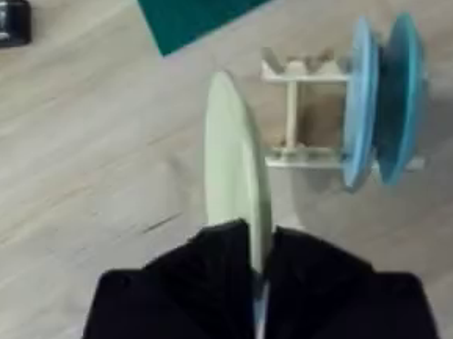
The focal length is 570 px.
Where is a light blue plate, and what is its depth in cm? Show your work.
Position in the image: (362, 87)
Edge pixels: (353, 190), (368, 25)
Size in the image = √((368 - 353)² + (190 - 25)²) = 166 px
Actual size ≈ 10.3 cm
Depth = focal length · actual size / size in the image = 570 · 10.3 / 166 = 35.4 cm
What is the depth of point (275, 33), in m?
0.467
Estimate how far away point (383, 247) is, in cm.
44.3
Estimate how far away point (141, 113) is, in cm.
48.9
